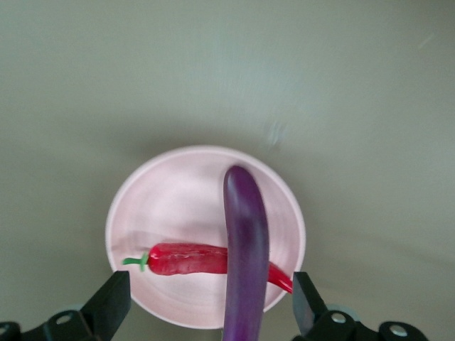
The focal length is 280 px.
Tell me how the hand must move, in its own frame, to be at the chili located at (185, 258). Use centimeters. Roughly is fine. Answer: Move the gripper 4 centimeters left, 4 centimeters down and 12 centimeters forward.
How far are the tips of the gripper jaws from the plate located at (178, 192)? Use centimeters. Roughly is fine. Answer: That's about 14 centimeters.
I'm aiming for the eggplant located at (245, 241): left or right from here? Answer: Right, as far as I can tell.
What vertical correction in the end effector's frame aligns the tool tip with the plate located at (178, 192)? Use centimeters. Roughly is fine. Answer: It's 3 centimeters up.
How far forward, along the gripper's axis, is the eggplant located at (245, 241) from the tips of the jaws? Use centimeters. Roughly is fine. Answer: About 9 centimeters.
